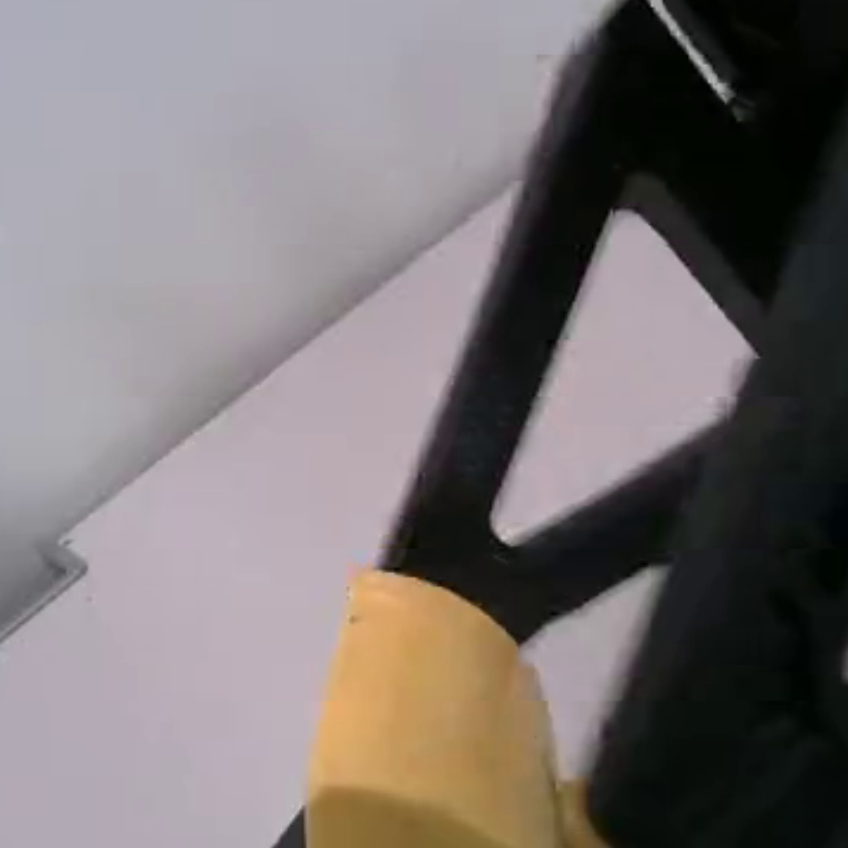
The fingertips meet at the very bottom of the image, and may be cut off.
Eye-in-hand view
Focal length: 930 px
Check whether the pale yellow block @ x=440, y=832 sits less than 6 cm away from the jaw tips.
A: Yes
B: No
A: Yes
